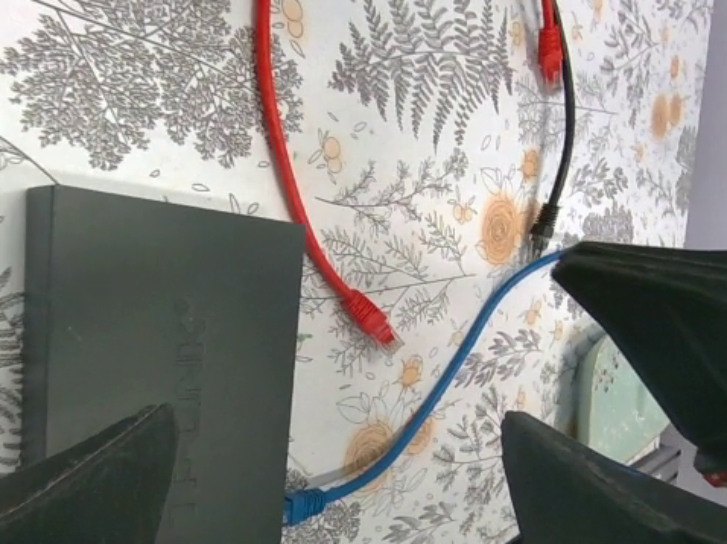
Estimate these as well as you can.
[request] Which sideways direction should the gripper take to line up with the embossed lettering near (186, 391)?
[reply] left
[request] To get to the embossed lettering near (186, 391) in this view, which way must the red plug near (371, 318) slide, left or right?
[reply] left
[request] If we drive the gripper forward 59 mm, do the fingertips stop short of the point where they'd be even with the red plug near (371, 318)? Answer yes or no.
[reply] Yes.
